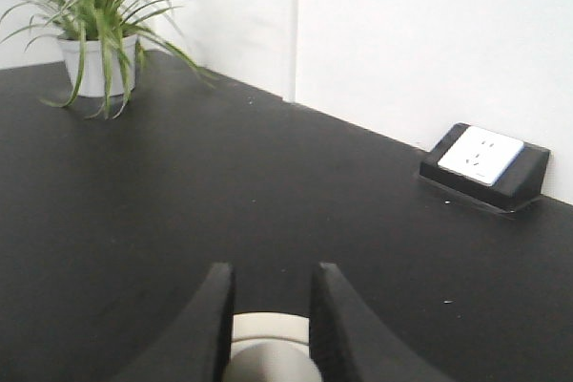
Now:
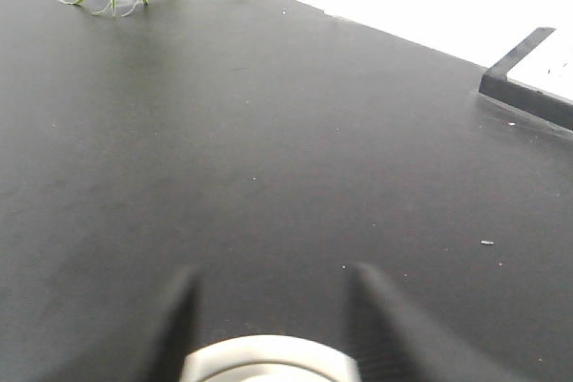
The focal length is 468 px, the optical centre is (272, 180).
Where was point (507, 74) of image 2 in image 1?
[438, 162]
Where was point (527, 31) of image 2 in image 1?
[449, 126]
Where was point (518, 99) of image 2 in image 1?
[448, 181]
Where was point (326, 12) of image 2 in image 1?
[285, 99]
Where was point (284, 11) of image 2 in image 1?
[250, 102]
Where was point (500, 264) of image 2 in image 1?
[459, 317]
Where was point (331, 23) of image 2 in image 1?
[292, 112]
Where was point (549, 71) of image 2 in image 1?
[467, 160]
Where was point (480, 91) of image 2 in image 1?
[421, 174]
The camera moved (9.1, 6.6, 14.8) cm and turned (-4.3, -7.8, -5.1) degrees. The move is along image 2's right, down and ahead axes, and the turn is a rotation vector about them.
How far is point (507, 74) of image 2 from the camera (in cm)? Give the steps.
Match in image 1: (438, 162)
Lens distortion: small
With the camera's turn undone = (438, 162) rotated by (4.3, 7.8, 5.1) degrees = (517, 143)
Disparity in y = 143 − 74 = 69 px
Pixels from centre = 143 − 180 = -37 px
Depth = (focal length × move down − pixels from centre × move ahead) / disparity = (468 × 6.6 − (-37) × 14.8) / 69 = (3088.8 − (-547.6)) / 69 = 3636.4 / 69 = 52.7 cm
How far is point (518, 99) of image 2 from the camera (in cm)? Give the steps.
Match in image 1: (448, 181)
Lens distortion: small
With the camera's turn undone = (448, 181) rotated by (4.3, 7.8, 5.1) degrees = (526, 164)
Disparity in y = 164 − 99 = 65 px
Pixels from centre = 164 − 180 = -16 px
Depth = (focal length × move down − pixels from centre × move ahead) / disparity = (468 × 6.6 − (-16) × 14.8) / 65 = (3088.8 − (-236.8)) / 65 = 3325.6 / 65 = 51.2 cm
